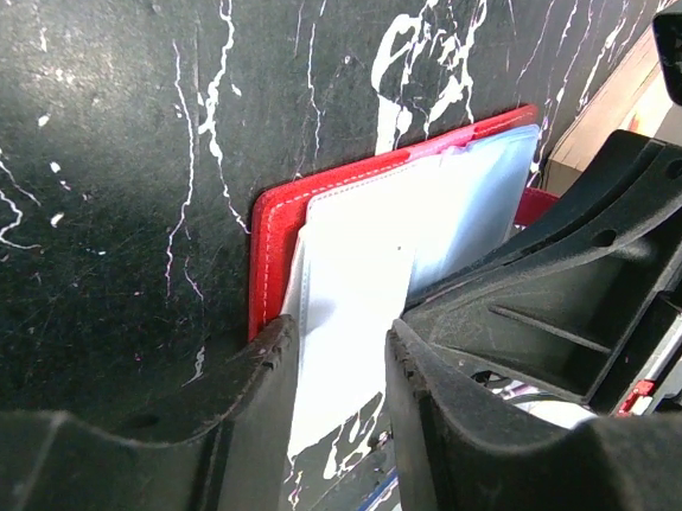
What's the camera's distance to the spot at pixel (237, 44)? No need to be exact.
About 10 cm from the camera.
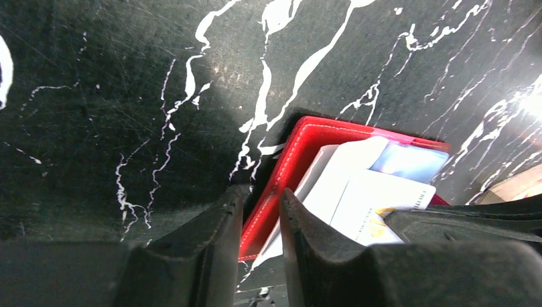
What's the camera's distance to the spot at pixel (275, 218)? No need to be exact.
About 17 cm from the camera.
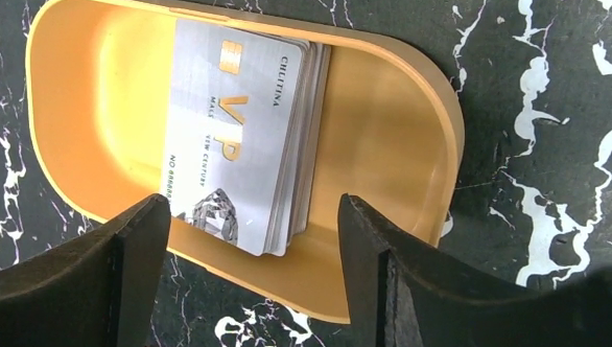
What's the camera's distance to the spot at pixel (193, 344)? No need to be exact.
About 27 cm from the camera.
